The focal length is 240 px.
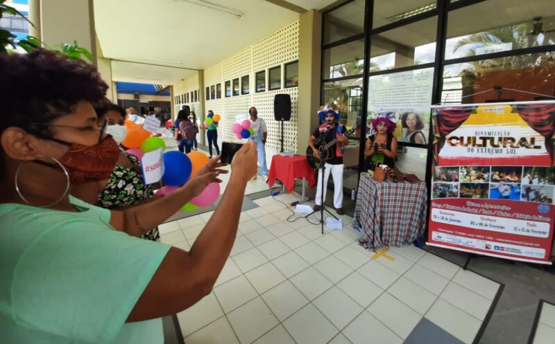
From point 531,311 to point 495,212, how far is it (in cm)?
88

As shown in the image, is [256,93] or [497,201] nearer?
[497,201]

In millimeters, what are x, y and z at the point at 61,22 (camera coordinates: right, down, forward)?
(-2494, -1729, 2730)

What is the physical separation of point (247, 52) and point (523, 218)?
7.42m

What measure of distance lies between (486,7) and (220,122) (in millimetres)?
8835

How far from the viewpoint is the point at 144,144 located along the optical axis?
5.95ft

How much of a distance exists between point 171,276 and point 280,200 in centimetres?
405

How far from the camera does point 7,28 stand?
1058 millimetres

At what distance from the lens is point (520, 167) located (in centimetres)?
228

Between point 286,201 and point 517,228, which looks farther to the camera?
point 286,201

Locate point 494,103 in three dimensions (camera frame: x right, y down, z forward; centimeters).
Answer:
(215, -68, 234)

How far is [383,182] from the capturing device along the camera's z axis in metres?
2.83

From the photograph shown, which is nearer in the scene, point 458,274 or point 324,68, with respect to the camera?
point 458,274

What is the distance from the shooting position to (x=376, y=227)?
2.82 m

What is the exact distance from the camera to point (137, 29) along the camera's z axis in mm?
6031

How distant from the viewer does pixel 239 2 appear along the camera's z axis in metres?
4.55

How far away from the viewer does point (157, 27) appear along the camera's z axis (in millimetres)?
5859

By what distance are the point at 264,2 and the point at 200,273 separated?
532 centimetres

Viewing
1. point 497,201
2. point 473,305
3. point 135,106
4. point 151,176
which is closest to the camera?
point 151,176

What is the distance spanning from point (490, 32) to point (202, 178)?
12.6 feet

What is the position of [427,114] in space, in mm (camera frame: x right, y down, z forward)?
(2182, -840, 3453)

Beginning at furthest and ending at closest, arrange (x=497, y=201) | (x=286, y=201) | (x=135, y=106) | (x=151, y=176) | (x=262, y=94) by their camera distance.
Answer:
(x=135, y=106)
(x=262, y=94)
(x=286, y=201)
(x=497, y=201)
(x=151, y=176)

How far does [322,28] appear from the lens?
16.0 feet
